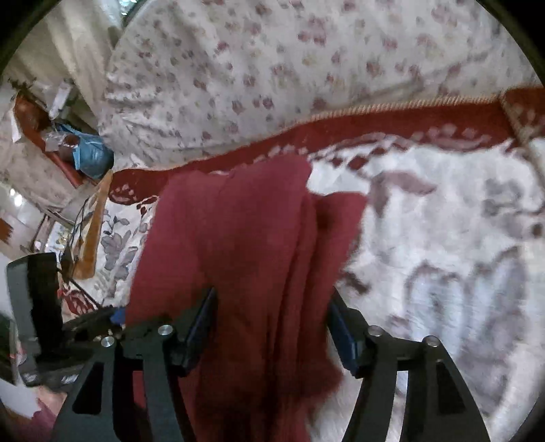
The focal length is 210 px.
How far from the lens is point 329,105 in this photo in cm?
28.9

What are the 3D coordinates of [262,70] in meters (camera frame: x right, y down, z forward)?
(-0.012, -0.292, 0.289)

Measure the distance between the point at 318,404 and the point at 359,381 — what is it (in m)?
0.030

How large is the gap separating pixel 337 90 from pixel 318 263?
300mm

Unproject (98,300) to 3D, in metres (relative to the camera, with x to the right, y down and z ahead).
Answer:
(-0.471, 0.183, 0.412)

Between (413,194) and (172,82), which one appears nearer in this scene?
(413,194)

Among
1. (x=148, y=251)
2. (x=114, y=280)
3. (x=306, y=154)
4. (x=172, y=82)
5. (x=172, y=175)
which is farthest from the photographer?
(x=172, y=175)

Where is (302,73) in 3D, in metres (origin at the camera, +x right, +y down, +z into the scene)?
(0.055, -0.265, 0.268)

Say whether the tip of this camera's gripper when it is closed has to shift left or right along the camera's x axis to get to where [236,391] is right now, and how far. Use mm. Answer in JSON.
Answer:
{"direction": "left", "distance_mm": 18}

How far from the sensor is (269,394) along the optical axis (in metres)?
0.088

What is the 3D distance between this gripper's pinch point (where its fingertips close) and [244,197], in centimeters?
6.7

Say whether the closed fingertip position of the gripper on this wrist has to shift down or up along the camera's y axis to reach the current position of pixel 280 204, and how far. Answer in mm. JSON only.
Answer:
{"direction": "up", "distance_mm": 55}

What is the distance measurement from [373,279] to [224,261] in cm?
10.1

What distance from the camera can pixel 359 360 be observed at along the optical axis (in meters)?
0.063

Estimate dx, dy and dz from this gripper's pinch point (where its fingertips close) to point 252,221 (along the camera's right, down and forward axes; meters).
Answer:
(-0.011, -0.045, 0.002)

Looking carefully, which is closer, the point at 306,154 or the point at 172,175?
the point at 306,154

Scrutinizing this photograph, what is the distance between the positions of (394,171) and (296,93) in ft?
0.746

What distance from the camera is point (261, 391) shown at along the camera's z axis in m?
0.088

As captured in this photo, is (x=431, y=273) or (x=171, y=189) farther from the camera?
(x=171, y=189)

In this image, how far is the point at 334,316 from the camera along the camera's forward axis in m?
0.093

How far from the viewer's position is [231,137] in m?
0.405

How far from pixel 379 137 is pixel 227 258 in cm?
23.5

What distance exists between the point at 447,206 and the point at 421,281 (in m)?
0.073

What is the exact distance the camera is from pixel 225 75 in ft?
1.047

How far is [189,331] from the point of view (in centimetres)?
7.6

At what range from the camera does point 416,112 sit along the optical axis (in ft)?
0.704

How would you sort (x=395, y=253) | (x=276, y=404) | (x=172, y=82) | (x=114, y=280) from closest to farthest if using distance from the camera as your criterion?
(x=276, y=404)
(x=395, y=253)
(x=114, y=280)
(x=172, y=82)
